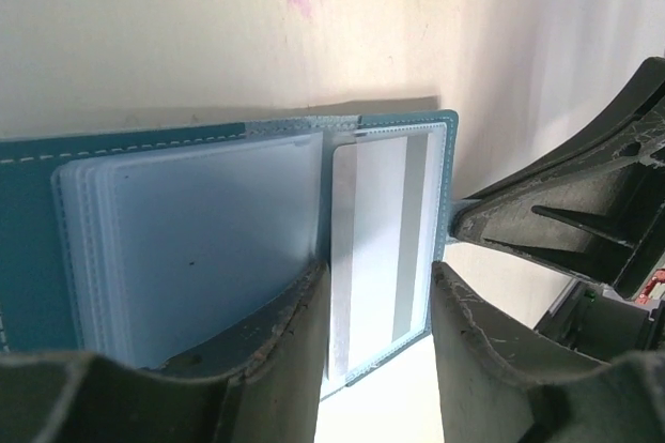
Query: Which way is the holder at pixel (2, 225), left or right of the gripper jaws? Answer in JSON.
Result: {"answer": "left"}
